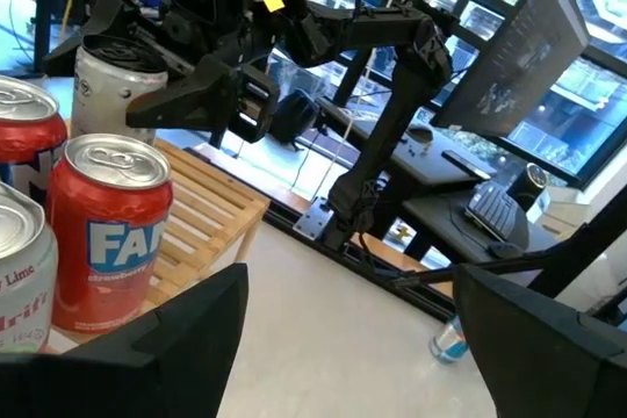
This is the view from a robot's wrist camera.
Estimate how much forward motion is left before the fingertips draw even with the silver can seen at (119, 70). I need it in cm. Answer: 14.9 cm
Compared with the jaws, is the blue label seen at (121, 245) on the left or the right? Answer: Left
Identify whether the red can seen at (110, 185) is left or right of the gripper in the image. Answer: Left
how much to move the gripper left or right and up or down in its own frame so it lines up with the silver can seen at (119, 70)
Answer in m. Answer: Left: 0.131 m; up: 0.060 m
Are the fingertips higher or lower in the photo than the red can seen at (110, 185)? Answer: Lower
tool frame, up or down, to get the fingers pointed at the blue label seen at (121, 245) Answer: Down
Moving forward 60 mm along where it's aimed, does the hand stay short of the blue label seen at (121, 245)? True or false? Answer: True
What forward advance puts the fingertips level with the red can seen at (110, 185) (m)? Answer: 0.089 m
